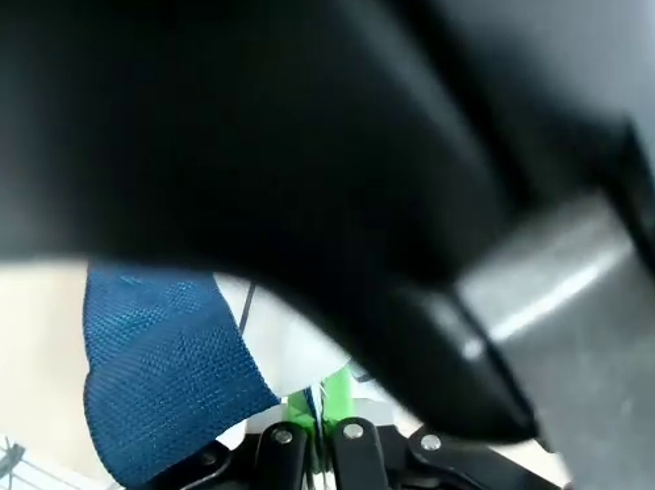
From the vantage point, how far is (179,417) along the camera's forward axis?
0.078 metres

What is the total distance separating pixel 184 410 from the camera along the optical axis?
0.078 meters

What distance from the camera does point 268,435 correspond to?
0.094 m

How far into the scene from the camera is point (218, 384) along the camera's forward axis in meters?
0.080

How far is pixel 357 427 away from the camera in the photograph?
0.306ft

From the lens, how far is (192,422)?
0.258 ft

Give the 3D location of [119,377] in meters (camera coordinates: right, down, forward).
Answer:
(-0.036, 0.023, 0.076)

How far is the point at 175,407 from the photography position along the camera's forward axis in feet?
0.254

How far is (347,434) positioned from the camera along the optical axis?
9.2 centimetres

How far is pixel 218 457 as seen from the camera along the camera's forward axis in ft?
0.284
